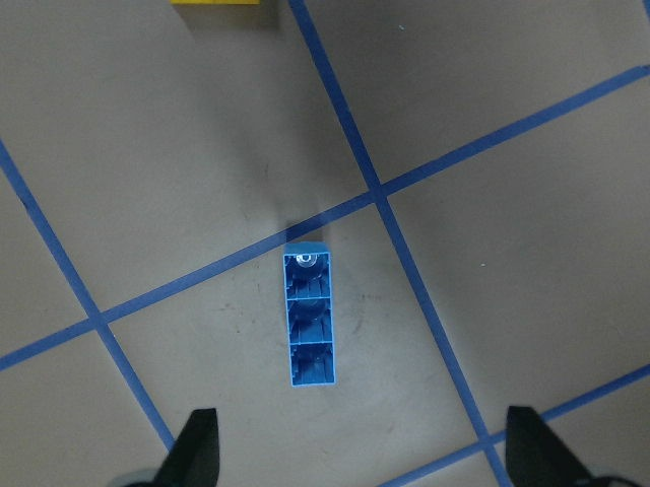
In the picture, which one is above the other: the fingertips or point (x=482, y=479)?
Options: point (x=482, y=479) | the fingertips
the fingertips
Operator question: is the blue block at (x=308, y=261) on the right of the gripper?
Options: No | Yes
No
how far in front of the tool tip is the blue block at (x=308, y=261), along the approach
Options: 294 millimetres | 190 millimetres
190 millimetres
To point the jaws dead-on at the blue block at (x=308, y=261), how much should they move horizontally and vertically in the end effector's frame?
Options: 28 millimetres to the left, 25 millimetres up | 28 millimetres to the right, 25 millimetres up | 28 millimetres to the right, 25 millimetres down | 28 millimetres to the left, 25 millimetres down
28 millimetres to the left, 25 millimetres up
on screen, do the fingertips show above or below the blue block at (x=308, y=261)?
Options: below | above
below
